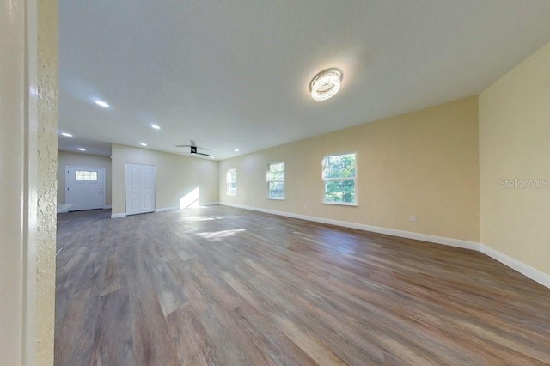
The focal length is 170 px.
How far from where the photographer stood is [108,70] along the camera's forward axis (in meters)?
2.03

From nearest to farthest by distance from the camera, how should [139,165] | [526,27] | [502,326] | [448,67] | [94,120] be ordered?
[502,326], [526,27], [448,67], [94,120], [139,165]

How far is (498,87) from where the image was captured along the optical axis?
2336mm

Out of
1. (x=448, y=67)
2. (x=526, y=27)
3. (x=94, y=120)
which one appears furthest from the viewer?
(x=94, y=120)

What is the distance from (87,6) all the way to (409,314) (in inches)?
143

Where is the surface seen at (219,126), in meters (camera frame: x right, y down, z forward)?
(-1.24, -1.26, 3.84)

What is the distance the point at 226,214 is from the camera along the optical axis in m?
5.84

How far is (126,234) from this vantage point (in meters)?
3.61

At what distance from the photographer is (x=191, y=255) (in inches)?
100

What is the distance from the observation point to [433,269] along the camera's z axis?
7.06ft

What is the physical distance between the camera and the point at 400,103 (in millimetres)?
2928

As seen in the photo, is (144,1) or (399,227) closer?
(144,1)

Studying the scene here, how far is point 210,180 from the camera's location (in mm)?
8109

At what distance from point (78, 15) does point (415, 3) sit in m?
2.74

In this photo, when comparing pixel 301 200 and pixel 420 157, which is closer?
pixel 420 157

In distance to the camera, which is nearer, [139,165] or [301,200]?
[301,200]

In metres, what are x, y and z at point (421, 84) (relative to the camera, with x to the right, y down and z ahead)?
(2.04, -1.37, 2.39)

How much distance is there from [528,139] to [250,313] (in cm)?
356

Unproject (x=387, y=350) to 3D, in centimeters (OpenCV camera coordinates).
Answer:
(75, 112, 114)

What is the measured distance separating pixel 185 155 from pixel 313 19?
6.92 metres

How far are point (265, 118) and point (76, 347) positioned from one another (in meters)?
3.55

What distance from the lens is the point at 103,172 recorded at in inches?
293

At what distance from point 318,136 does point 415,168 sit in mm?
2286
